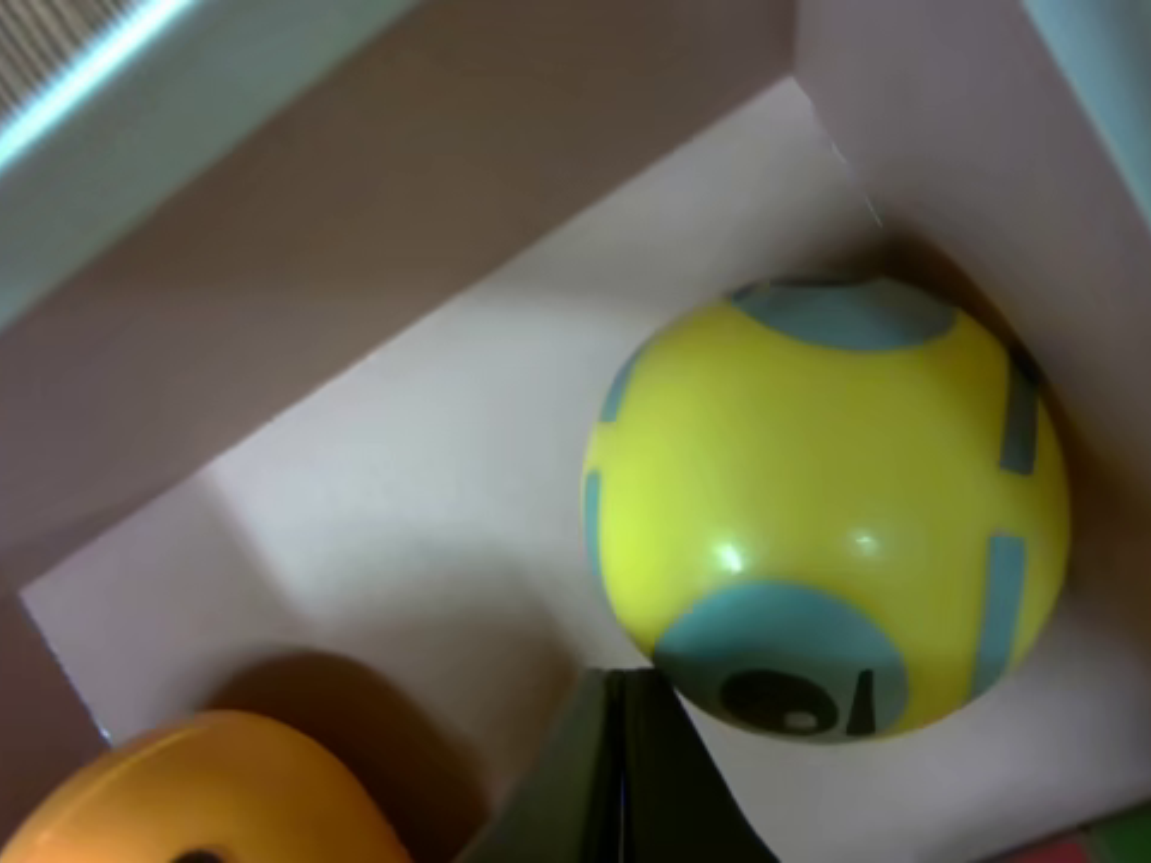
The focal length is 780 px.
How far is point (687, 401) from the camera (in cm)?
8.4
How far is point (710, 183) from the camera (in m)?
0.13
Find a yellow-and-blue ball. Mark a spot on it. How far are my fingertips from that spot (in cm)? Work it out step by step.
Where the fingertips would meet: at (607, 714), depth: about 9.5 cm
Yellow-and-blue ball: at (826, 492), depth: about 7.6 cm
Ahead = object depth - fingertip depth = 7.6 - 9.5 = -1.9 cm
Right of the fingertips: about 2.1 cm
Down from the fingertips: about -2.9 cm
Distance = sqrt(ahead^2 + right^2 + down^2) = sqrt((-1.9)^2 + 2.1^2 + (-2.9)^2) = 4.1 cm
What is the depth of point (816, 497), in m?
0.08
